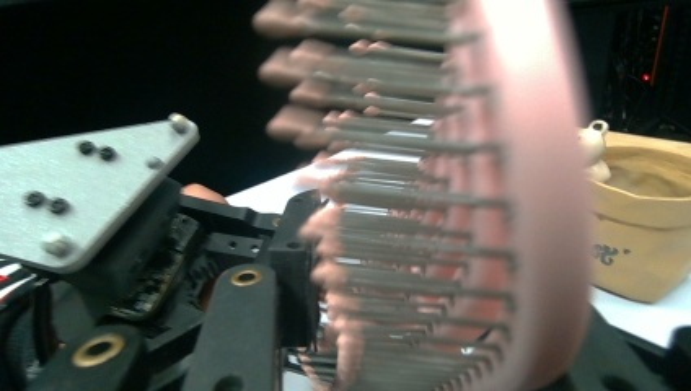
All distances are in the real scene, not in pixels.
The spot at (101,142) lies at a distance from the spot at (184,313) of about 2.8 in.
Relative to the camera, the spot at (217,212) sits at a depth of 6.5 in.
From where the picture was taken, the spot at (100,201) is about 4.5 in away.
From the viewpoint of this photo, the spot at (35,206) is 4.2 in away.
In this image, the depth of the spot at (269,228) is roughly 6.5 in.
